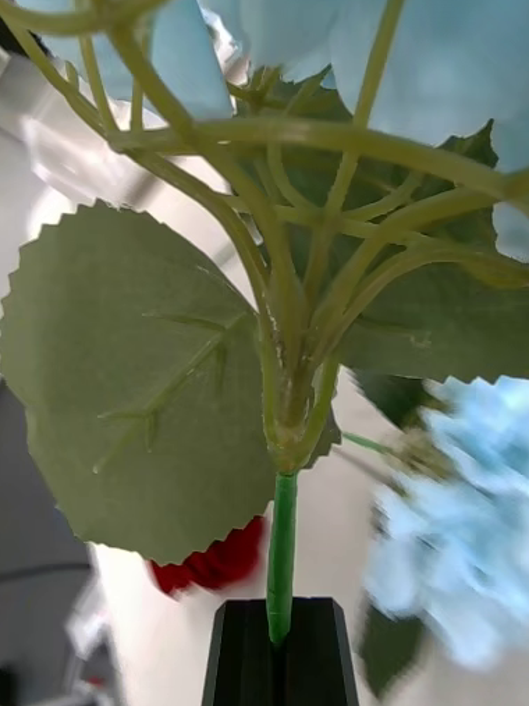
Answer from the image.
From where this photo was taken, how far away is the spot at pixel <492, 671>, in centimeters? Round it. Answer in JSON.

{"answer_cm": 26}

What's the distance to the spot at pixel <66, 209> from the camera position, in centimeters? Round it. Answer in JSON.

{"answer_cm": 94}

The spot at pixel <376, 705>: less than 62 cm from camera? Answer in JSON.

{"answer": true}

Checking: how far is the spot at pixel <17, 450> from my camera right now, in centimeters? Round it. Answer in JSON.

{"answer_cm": 251}

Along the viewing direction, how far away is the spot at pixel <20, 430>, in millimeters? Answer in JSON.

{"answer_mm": 2561}

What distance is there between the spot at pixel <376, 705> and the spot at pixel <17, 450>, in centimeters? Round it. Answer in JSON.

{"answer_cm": 253}

